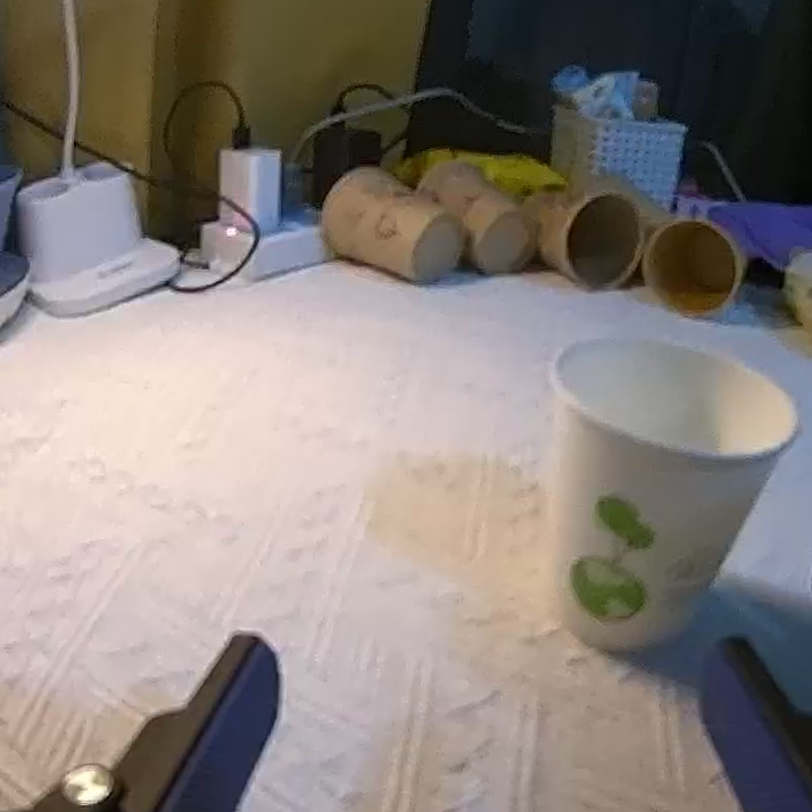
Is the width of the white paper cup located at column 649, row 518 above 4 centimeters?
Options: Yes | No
Yes
